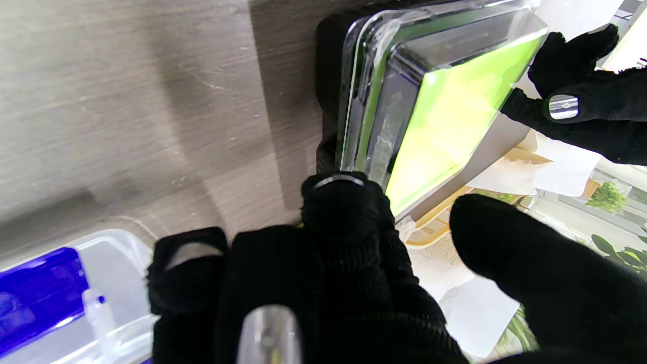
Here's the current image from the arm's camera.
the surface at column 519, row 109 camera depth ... 8.0 in.
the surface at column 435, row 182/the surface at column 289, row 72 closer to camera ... The surface at column 289, row 72.
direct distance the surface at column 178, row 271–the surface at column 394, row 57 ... 4.5 in.
